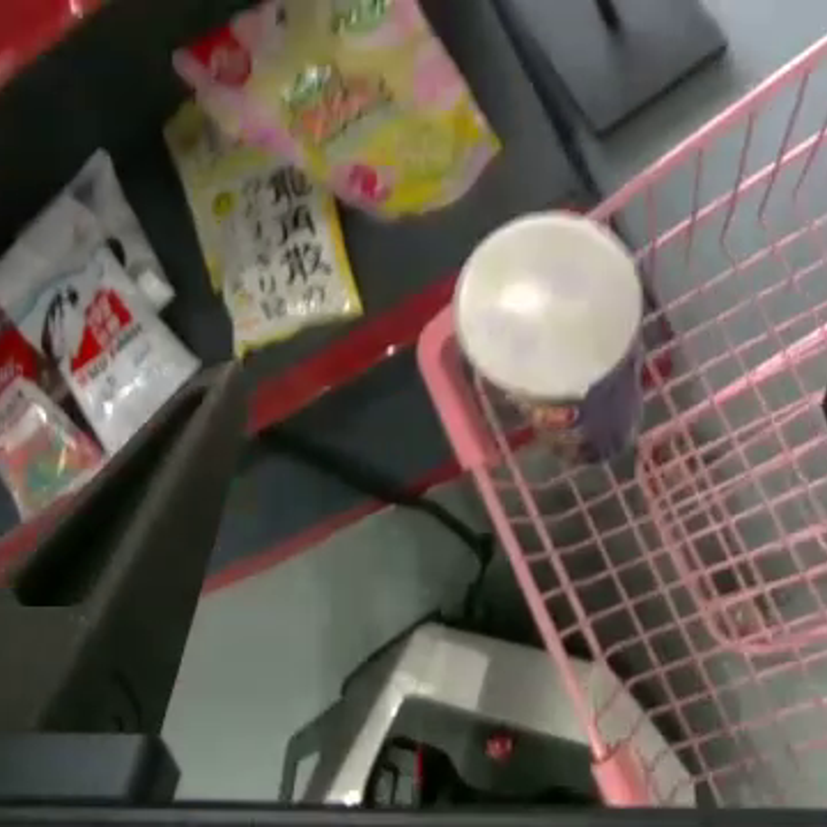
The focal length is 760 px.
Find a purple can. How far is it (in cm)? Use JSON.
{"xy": [552, 322], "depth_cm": 27.7}
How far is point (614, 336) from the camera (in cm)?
27.2
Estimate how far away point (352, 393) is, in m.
1.124
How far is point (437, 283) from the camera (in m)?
0.637
